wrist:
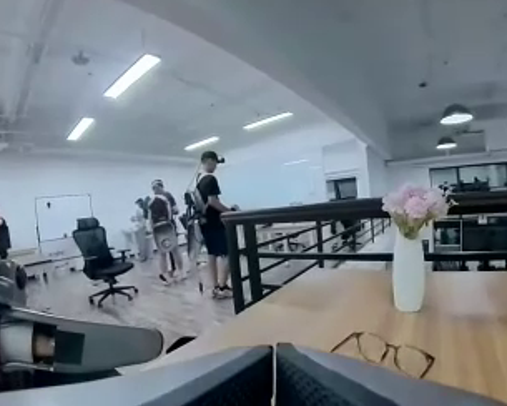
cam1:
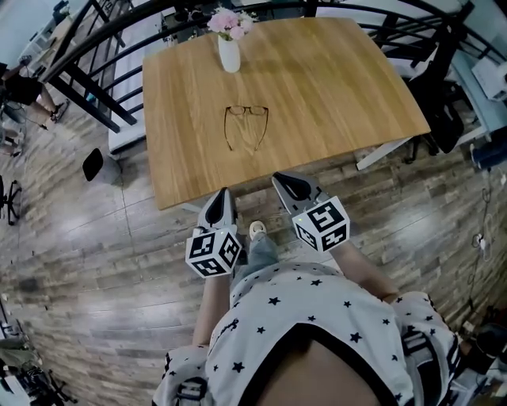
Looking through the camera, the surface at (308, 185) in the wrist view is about 17.6 feet away.
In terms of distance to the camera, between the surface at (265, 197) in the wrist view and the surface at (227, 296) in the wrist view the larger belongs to the surface at (265, 197) in the wrist view.
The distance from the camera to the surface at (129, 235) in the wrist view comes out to 17.4 feet.
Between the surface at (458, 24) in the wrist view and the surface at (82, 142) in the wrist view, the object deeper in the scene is the surface at (82, 142) in the wrist view.
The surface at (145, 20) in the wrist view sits 8.5 feet from the camera.
